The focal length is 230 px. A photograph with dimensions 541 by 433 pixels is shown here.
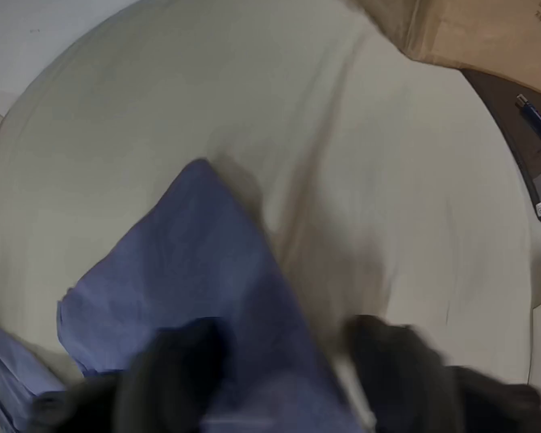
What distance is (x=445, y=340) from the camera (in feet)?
0.277

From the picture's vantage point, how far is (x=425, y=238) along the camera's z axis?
0.339ft

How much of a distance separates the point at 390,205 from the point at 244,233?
0.078 m

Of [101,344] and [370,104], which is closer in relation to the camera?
[101,344]

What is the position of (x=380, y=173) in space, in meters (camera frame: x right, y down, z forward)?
(0.062, -0.025, 0.118)

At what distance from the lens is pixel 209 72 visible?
16.8 centimetres

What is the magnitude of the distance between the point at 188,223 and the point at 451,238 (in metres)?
0.144

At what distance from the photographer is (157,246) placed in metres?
0.115

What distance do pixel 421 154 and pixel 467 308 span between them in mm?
96

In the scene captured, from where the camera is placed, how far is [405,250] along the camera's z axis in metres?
0.103

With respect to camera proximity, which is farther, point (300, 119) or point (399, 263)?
point (300, 119)

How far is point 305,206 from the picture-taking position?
0.118 metres

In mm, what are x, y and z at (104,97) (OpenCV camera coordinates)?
(-191, -136, 195)

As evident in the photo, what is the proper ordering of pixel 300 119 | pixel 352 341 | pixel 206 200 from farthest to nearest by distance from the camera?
1. pixel 300 119
2. pixel 206 200
3. pixel 352 341

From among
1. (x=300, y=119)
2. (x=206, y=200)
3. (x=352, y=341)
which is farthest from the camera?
(x=300, y=119)

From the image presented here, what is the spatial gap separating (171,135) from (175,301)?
0.113m

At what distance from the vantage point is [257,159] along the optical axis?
5.18 inches

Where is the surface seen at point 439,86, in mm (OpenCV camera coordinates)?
(138, -109, 135)

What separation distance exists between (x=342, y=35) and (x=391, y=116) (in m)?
0.112

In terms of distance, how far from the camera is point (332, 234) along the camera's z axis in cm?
11.2

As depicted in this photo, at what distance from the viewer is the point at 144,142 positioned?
154 millimetres

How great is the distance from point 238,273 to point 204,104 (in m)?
0.126
